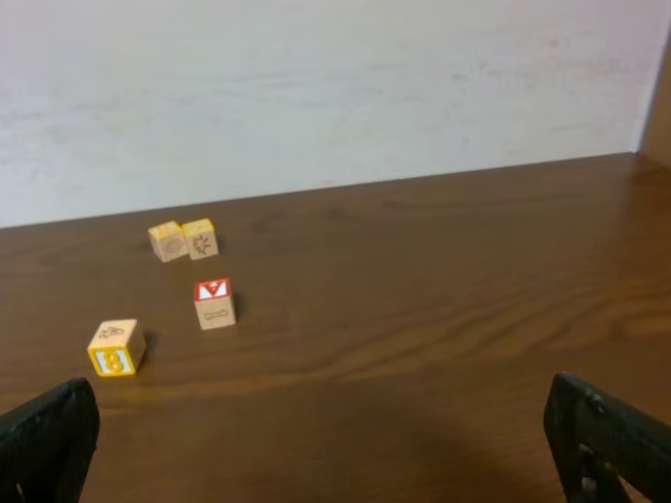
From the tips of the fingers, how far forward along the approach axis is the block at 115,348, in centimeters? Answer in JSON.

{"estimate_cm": 19.9}

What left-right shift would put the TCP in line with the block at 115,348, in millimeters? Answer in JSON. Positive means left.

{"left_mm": 146}

